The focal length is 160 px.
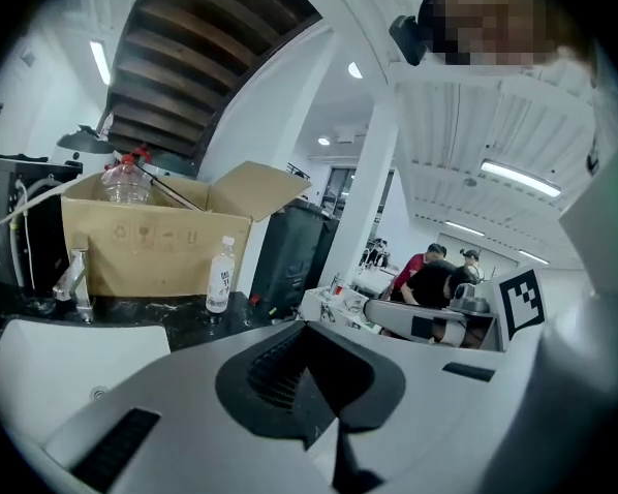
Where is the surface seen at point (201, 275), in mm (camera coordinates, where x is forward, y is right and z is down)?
(420, -331, 89)

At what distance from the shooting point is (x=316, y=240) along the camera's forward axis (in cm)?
131.7

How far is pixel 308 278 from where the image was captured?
147.5cm

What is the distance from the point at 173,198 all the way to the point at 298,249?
825mm

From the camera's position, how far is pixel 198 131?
137.2cm

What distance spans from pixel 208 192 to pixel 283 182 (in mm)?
510

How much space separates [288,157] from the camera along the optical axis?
761 millimetres

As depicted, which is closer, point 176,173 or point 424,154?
point 176,173

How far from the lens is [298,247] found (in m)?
1.136

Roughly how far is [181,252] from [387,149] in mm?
1611

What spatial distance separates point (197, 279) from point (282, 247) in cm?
63.7

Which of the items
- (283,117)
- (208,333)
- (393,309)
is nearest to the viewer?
(393,309)

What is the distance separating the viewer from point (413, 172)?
8.540 feet

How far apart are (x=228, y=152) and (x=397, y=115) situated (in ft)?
5.593

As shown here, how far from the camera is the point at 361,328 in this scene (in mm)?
690

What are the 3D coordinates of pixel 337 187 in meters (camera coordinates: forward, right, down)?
(5.500, 1.053, -2.205)

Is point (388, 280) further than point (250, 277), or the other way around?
point (388, 280)

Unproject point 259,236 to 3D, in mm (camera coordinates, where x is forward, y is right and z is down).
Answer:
(794, -257, -57)

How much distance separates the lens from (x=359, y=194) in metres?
1.315

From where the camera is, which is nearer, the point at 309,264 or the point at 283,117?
the point at 283,117

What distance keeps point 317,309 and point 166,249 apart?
2.493 ft

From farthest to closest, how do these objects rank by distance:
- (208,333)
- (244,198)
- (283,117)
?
(283,117) > (244,198) > (208,333)

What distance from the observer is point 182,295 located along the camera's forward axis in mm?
401
